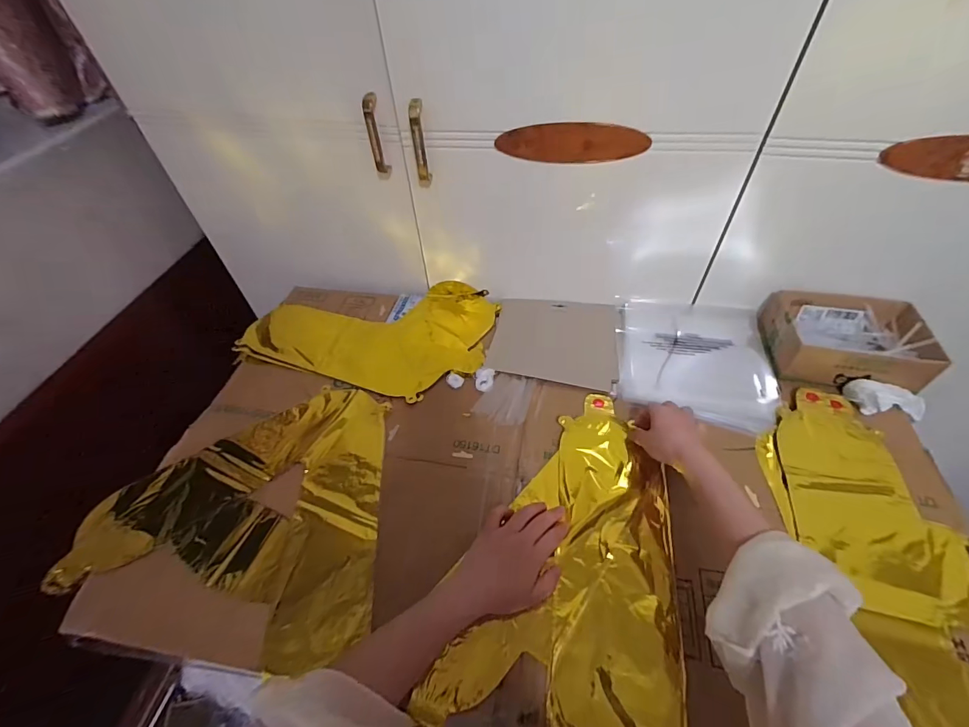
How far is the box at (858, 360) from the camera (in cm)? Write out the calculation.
Endpoints: (759, 334), (943, 348)
True span ≈ 26.9 cm
Apparent span = √((943 - 759)² + (348 - 334)²) = 185 px
Focal length ≈ 430 px
Distance = focal length · true span / apparent span = 430 · 26.9 / 185 = 62.5 cm
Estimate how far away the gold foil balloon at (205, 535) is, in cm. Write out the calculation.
Endpoints: (41, 582), (372, 580)
True span ≈ 40.8 cm
Apparent span = √((372 - 41)² + (582 - 580)²) = 331 px
Distance = focal length · true span / apparent span = 430 · 40.8 / 331 = 53.0 cm
